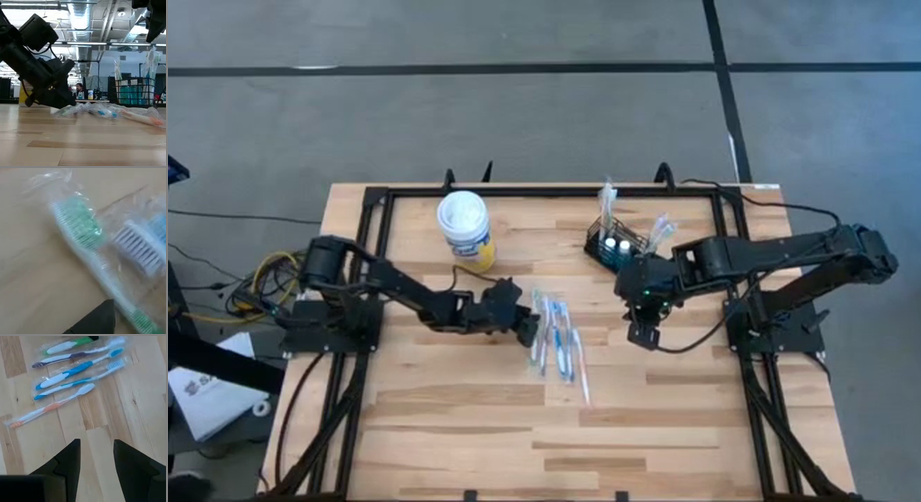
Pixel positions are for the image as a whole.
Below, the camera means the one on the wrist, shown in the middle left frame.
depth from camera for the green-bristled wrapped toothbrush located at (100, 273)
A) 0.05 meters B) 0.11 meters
B) 0.11 meters
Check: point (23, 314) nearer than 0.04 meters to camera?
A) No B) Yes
A) No
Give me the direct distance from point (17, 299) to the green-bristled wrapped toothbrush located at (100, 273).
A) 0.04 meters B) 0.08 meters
A) 0.04 meters
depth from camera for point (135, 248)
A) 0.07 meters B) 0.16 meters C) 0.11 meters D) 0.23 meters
C) 0.11 meters
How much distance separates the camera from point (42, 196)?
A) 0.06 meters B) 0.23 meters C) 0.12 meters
C) 0.12 meters
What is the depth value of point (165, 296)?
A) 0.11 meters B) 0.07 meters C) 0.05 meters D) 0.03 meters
A) 0.11 meters
